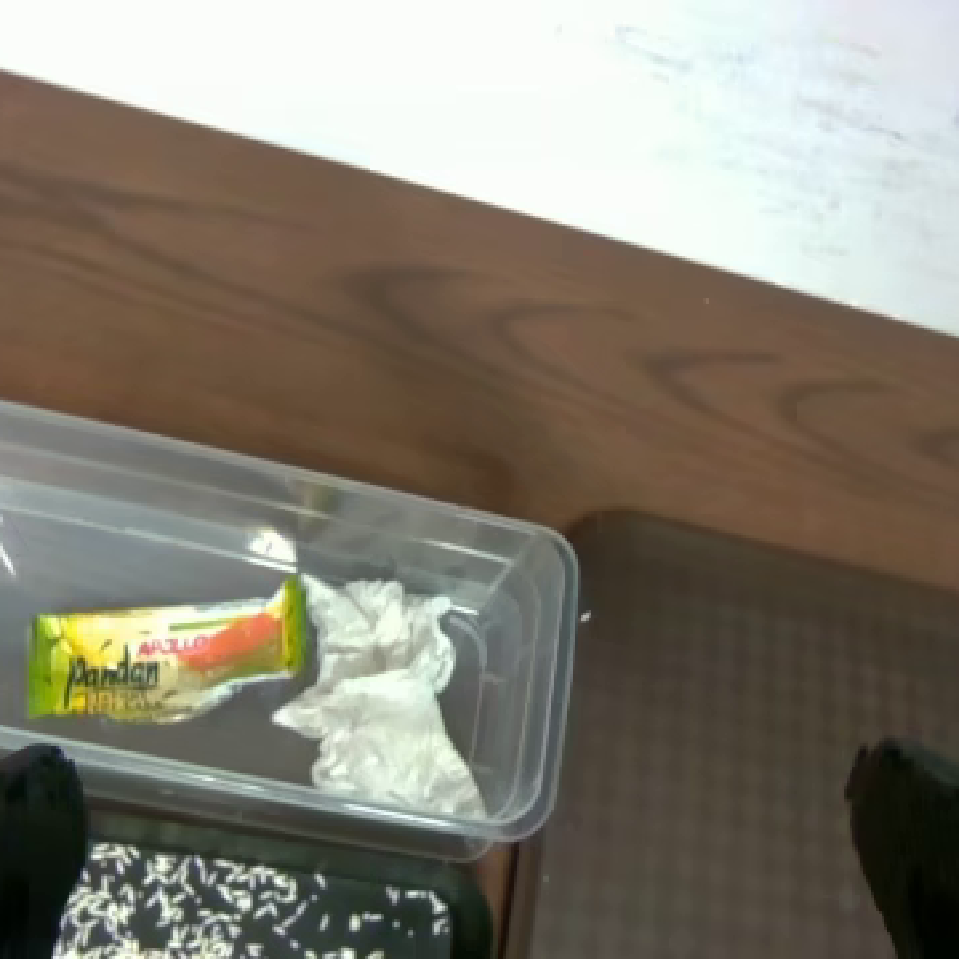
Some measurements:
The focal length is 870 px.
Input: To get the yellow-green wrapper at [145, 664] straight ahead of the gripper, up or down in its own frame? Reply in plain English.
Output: In the end effector's frame, pointing straight at the yellow-green wrapper at [145, 664] requires the gripper to move down.
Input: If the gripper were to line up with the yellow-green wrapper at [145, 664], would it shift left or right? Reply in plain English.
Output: In the photo, the yellow-green wrapper at [145, 664] is found to the left of the gripper.
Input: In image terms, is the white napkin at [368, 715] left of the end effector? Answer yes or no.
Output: Yes.
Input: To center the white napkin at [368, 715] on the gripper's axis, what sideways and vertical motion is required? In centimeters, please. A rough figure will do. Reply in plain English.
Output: The sideways and vertical offset from the gripper's axis to the white napkin at [368, 715] is 4 cm left and 20 cm down.
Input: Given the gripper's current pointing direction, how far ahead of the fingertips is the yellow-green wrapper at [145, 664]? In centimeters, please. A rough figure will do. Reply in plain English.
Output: The gripper's remaining advance to be level with the yellow-green wrapper at [145, 664] is 26 cm.
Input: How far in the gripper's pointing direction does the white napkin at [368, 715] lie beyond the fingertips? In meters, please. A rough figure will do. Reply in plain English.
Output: The forward distance from the fingertips along the approach axis to the white napkin at [368, 715] is 0.24 m.
